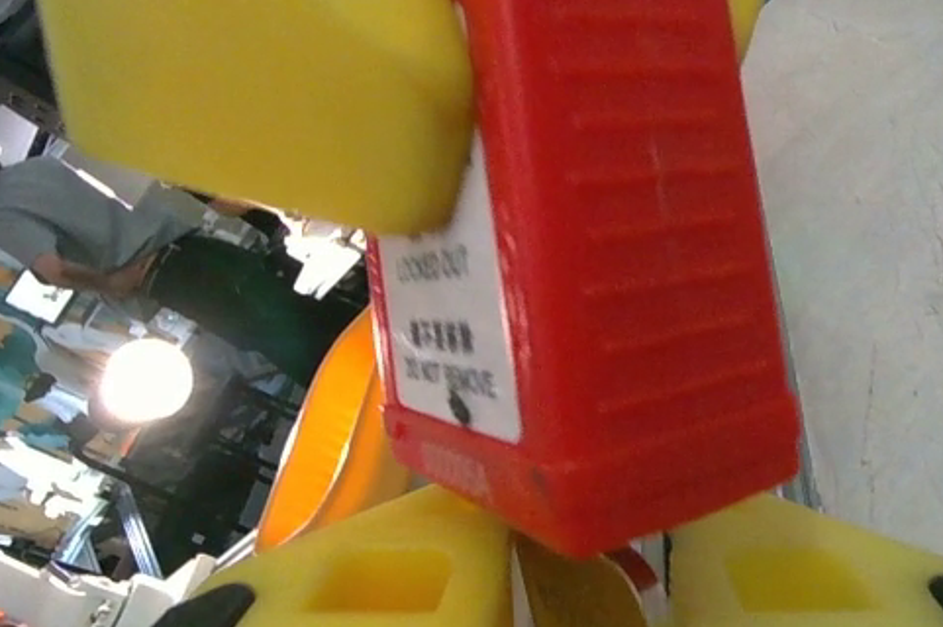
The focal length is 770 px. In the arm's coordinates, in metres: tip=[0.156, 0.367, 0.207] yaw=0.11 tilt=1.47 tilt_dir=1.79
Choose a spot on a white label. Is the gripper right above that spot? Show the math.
White label: pixel (447, 326)
Where the gripper would land: below the image
Offset right in the image ~ 0.024 m
Offset up in the image ~ -0.013 m, ignoring height (the point only appears above the landing spot because of the viewpoint)
Image right, in the arm's axes = (cos(yaw), sin(yaw)) = (cos(0.11), sin(0.11)) = (0.994, 0.110)
Image up, in the arm's axes = (-sin(yaw), cos(yaw)) = (-0.110, 0.994)
Move = offset right * image right + offset up * image up = 0.024 * (0.994, 0.110) + (-0.013) * (-0.110, 0.994) = (0.025, -0.010) m
Target = tip + move = (0.156, 0.367) + (0.025, -0.010) = (0.181, 0.357) m
Length of the move = sqrt(0.025**2 + (-0.010)**2) = 0.027 m
Lined up (within 0.02 m)? 0.027 >= 0.02, so no
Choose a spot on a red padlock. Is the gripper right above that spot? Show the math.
Red padlock: pixel (604, 189)
Where the gripper would land: below the image
Offset right in the image ~ 0.042 m
Offset up in the image ~ -0.016 m, ignoring height (the point only appears above the landing spot because of the viewpoint)
Image right, in the arm's axes = (cos(yaw), sin(yaw)) = (cos(0.11), sin(0.11)) = (0.994, 0.110)
Image up, in the arm's axes = (-sin(yaw), cos(yaw)) = (-0.110, 0.994)
Move = offset right * image right + offset up * image up = 0.042 * (0.994, 0.110) + (-0.016) * (-0.110, 0.994) = (0.044, -0.011) m
Target = tip + move = (0.156, 0.367) + (0.044, -0.011) = (0.200, 0.356) m
Length of the move = sqrt(0.044**2 + (-0.011)**2) = 0.045 m
Lined up (within 0.02 m)? 0.045 >= 0.02, so no
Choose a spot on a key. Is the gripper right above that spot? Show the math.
Key: pixel (585, 614)
Where the gripper would land: below the image
Offset right in the image ~ 0.005 m
Offset up in the image ~ -0.017 m, ignoring height (the point only appears above the landing spot because of the viewpoint)
Image right, in the arm's axes = (cos(yaw), sin(yaw)) = (cos(0.11), sin(0.11)) = (0.994, 0.110)
Image up, in the arm's axes = (-sin(yaw), cos(yaw)) = (-0.110, 0.994)
Move = offset right * image right + offset up * image up = 0.005 * (0.994, 0.110) + (-0.017) * (-0.110, 0.994) = (0.007, -0.016) m
Target = tip + move = (0.156, 0.367) + (0.007, -0.016) = (0.163, 0.351) m
Length of the move = sqrt(0.007**2 + (-0.016)**2) = 0.017 m
Lined up (within 0.02 m)? 0.017 < 0.02, so yes
